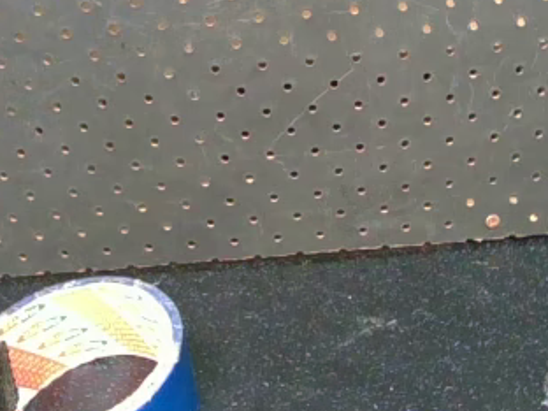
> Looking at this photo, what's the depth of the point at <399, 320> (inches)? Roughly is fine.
About 12 inches.
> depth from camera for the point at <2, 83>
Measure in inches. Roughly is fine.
About 12 inches.
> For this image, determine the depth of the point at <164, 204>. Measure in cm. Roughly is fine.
About 34 centimeters.
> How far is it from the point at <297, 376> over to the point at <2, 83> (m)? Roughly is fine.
About 0.22 meters.
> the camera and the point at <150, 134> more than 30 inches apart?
No.
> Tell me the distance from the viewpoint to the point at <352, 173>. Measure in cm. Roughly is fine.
About 33 centimeters.
